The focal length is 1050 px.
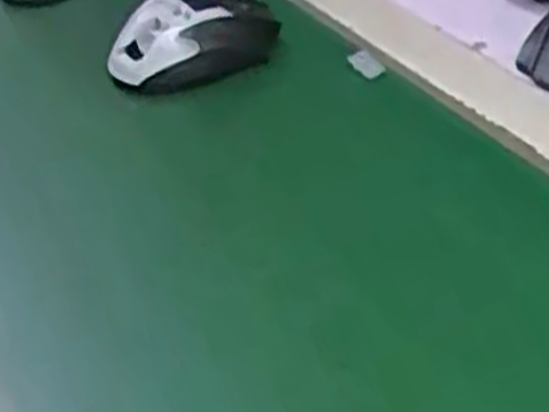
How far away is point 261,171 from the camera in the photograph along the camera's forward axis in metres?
0.57

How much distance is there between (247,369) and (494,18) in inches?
14.76

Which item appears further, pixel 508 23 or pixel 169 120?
pixel 508 23

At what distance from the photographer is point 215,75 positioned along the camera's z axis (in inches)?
26.72

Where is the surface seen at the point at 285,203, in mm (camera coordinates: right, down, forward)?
(6, -1, 551)

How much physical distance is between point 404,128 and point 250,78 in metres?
0.10

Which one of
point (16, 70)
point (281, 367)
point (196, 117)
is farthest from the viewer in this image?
point (16, 70)

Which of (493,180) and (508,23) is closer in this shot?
(493,180)

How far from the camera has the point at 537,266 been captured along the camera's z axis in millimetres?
520

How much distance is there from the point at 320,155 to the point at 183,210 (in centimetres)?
8.2

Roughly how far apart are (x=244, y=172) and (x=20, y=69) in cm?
23.7

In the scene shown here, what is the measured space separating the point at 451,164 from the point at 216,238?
144 mm

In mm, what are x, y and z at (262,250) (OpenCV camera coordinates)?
(-6, 22, 527)

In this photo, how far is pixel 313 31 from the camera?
0.72 metres

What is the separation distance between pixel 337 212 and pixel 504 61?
0.21 metres

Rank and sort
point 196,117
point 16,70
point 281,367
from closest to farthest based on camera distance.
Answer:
point 281,367 < point 196,117 < point 16,70

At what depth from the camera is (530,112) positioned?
64.3 cm

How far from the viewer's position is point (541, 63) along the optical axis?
65.2cm

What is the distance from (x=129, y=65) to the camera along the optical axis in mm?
684

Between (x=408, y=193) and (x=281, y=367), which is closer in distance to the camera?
(x=281, y=367)

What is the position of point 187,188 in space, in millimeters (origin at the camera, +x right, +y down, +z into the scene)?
(-49, -10, 591)

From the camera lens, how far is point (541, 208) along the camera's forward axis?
56.3 centimetres

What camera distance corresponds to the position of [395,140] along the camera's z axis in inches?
24.05
